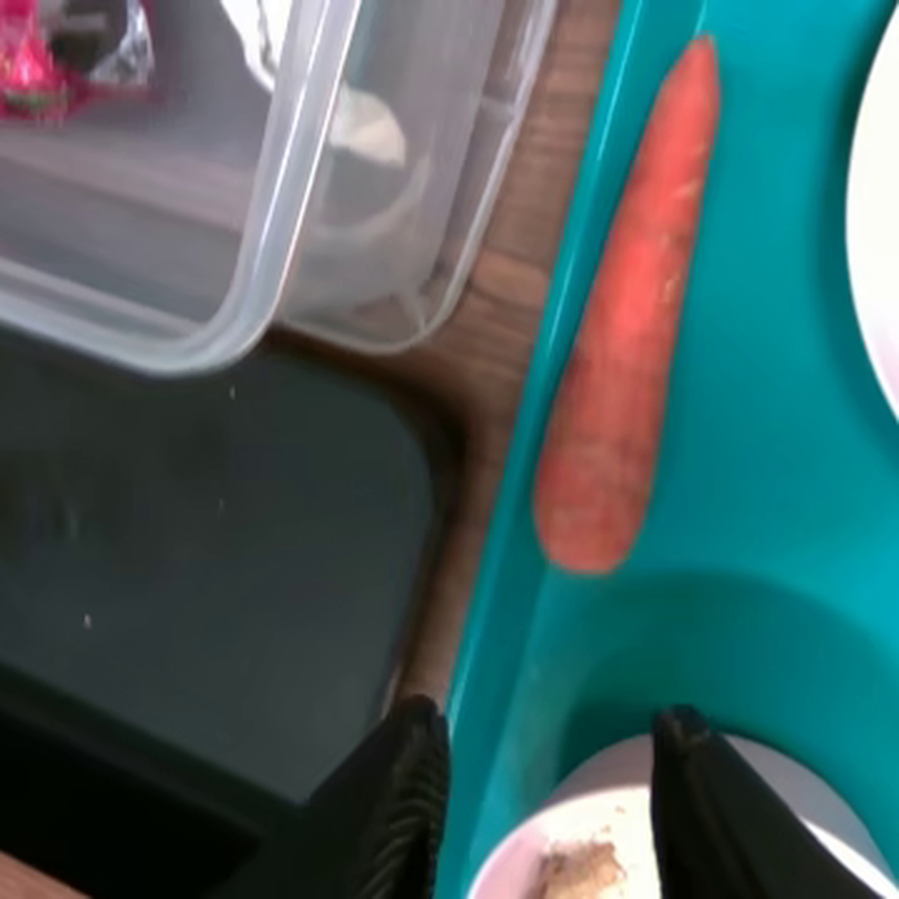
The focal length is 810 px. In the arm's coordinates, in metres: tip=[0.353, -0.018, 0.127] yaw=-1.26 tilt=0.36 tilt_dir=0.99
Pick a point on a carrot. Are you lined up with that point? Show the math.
Carrot: at (603, 438)
Spot straight below the gripper: (652, 509)
Offset right in the image ≈ -0.012 m
Offset up in the image ≈ 0.019 m
Image right, in the arm's axes = (cos(yaw), sin(yaw)) = (cos(-1.26), sin(-1.26)) = (0.306, -0.952)
Image up, in the arm's axes = (-sin(yaw), cos(yaw)) = (0.952, 0.306)
Move = offset right · image right + offset up · image up = -0.012 · (0.306, -0.952) + 0.019 · (0.952, 0.306) = (0.014, 0.017) m
Target = tip + move = (0.353, -0.018) + (0.014, 0.017) = (0.367, -0.001) m
Length of the move = √(0.014² + 0.017²) = 0.022 m
Lined up (within 0.02 m)? 0.022 ≥ 0.02, so no
